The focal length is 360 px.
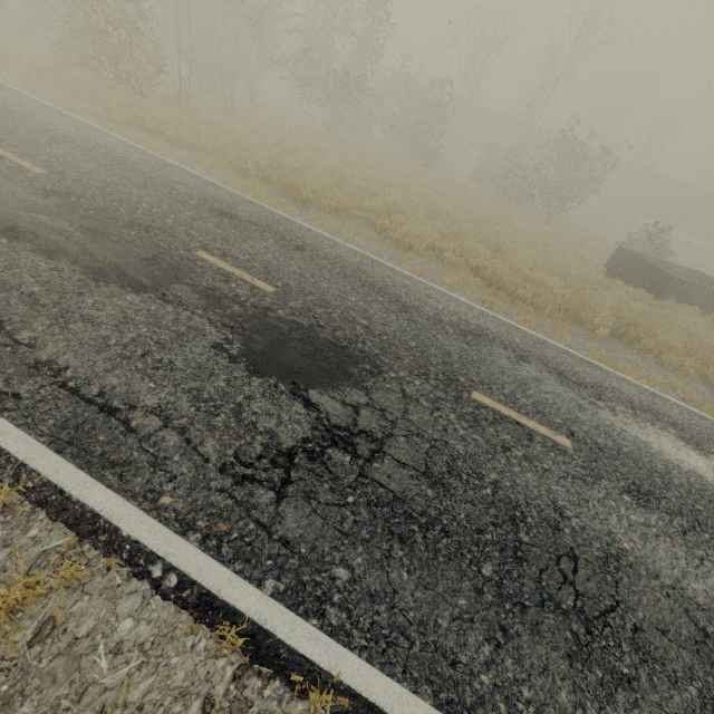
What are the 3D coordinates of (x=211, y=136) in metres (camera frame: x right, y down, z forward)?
(-5.22, -7.90, 12.80)

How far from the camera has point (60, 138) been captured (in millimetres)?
8125

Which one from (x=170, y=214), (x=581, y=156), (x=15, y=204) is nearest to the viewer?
(x=15, y=204)

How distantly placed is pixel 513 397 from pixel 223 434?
423cm

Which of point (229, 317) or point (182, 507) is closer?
point (182, 507)

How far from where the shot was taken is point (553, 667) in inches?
111

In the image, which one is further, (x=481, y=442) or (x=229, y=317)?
(x=229, y=317)

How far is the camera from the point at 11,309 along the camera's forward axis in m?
3.93

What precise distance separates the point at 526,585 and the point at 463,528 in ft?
2.25

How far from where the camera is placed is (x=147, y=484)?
9.80 ft

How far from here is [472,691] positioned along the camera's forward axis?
257 cm

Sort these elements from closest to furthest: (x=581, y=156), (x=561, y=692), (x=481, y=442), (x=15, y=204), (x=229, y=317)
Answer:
1. (x=561, y=692)
2. (x=481, y=442)
3. (x=229, y=317)
4. (x=15, y=204)
5. (x=581, y=156)

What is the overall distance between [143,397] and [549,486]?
463 centimetres

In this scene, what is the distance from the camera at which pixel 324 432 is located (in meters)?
3.90

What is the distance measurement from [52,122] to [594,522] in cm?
1375

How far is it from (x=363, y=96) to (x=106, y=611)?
23.5m

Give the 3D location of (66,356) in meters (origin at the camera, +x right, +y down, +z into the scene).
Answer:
(-3.00, -0.01, 3.68)

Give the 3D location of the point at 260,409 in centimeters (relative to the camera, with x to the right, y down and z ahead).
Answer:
(-105, 58, 388)

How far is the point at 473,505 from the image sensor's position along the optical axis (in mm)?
3740

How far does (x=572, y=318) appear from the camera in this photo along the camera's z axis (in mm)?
9922

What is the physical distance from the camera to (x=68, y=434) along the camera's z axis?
3111mm

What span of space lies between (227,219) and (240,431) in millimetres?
5543

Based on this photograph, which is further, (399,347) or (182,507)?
(399,347)
